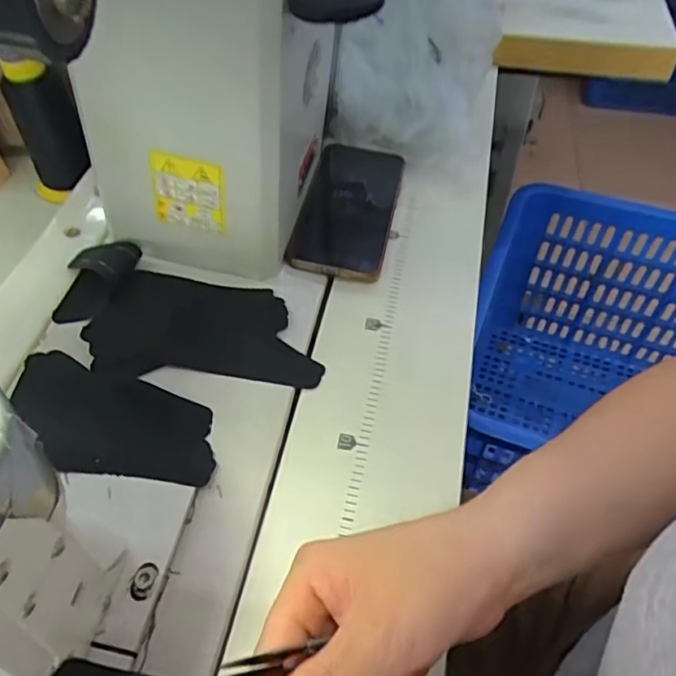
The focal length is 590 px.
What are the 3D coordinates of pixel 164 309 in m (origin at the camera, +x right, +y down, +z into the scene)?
(-0.123, -0.020, 0.416)

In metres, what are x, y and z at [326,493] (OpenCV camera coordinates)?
(-0.007, 0.096, 0.361)

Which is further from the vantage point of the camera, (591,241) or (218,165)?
(591,241)

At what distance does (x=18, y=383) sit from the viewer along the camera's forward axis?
366mm

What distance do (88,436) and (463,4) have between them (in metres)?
0.551

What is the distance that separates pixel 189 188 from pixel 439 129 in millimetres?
265

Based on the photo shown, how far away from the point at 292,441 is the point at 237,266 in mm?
142

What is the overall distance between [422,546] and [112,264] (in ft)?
0.976

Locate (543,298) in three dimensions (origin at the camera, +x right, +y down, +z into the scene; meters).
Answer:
(0.330, -0.063, 0.945)

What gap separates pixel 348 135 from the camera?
1.786 feet

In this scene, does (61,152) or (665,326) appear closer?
(61,152)

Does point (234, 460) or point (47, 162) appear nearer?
point (234, 460)

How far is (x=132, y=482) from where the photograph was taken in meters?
0.342

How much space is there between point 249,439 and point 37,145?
325 mm

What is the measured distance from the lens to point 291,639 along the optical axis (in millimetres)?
232

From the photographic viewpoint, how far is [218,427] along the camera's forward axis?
1.231 feet

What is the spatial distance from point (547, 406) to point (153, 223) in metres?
0.709

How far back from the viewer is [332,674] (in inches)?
7.94

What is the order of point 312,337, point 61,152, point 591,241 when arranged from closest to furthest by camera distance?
1. point 312,337
2. point 61,152
3. point 591,241

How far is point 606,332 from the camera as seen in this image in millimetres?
952

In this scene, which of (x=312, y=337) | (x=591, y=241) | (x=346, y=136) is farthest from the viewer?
(x=591, y=241)

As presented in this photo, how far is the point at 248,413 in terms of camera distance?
38.6cm

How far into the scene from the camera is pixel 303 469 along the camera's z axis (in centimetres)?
37.0
